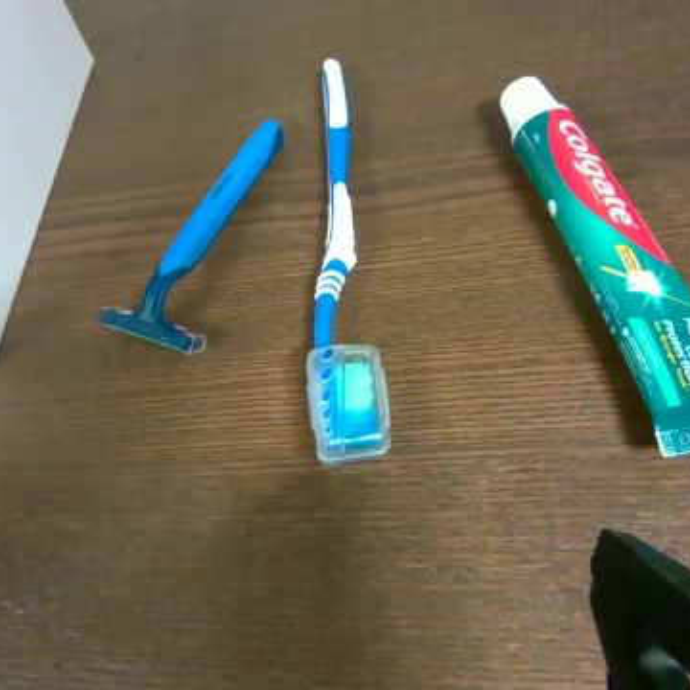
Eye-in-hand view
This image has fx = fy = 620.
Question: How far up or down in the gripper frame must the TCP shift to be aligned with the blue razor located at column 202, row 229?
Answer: up: 1.2 centimeters

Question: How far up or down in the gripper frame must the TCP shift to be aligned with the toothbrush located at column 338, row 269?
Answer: up: 0.4 centimeters

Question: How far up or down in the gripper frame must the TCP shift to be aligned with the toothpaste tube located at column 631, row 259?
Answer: up: 1.6 centimeters

